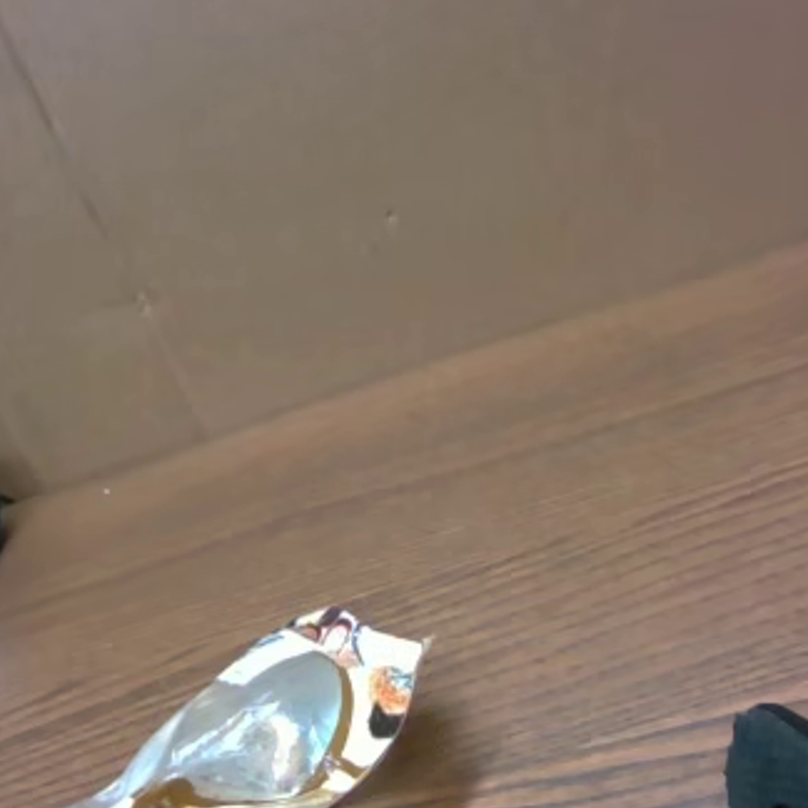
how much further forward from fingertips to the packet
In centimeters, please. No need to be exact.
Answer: 14 cm
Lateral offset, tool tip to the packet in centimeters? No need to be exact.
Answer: left by 2 cm
